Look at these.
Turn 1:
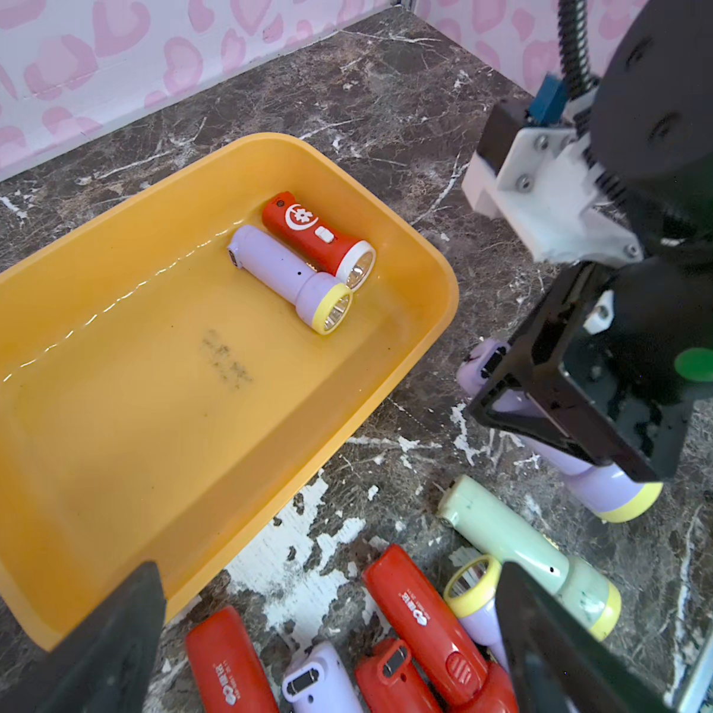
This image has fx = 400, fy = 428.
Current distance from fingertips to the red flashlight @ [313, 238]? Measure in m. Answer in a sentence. Distance from the claw tips to the red flashlight @ [313, 238] is estimated at 0.311 meters.
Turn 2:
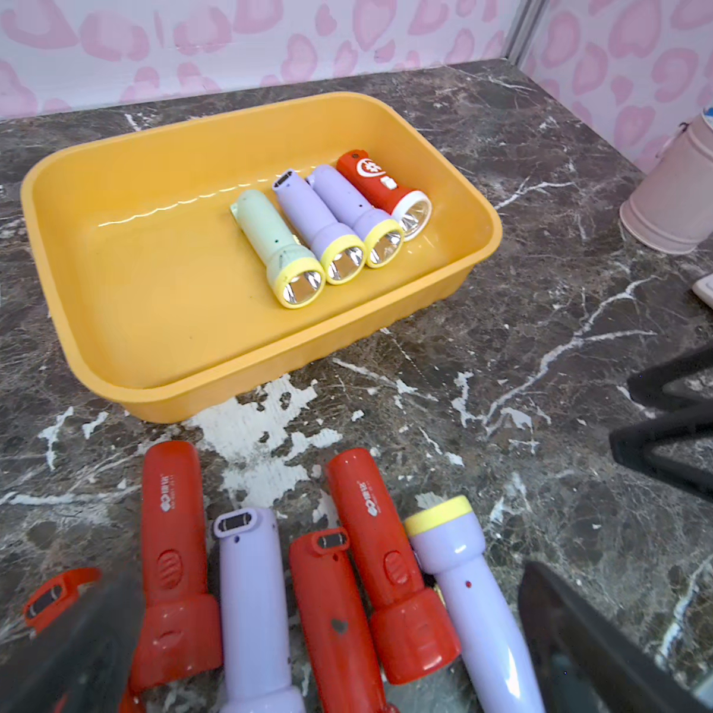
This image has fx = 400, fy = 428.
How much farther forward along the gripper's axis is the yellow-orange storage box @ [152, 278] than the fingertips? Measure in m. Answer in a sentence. In the gripper's forward direction, the gap from the tips to the yellow-orange storage box @ [152, 278] measures 0.286 meters.
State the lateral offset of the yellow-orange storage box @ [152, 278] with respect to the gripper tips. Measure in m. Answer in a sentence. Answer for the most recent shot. The lateral move that lines the hand up with the yellow-orange storage box @ [152, 278] is 0.158 meters to the left.
